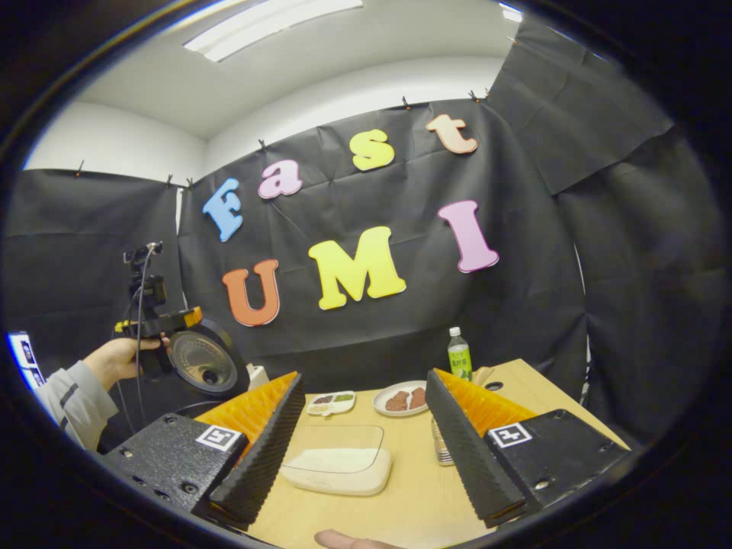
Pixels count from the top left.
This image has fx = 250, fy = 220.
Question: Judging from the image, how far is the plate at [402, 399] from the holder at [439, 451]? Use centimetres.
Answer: 32.9 cm.

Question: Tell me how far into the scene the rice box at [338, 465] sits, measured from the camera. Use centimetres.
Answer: 31.5 cm.

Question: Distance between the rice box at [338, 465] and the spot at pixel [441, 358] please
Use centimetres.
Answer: 60.9 cm.

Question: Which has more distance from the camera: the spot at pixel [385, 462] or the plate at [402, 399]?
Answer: The plate at [402, 399].

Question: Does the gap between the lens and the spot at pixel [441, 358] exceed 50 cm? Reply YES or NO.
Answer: YES.

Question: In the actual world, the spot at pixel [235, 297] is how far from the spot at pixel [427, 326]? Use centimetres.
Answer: 81.8 cm.

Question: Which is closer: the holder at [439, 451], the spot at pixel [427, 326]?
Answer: The holder at [439, 451].

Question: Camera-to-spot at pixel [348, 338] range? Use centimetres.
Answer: 89.5 cm.

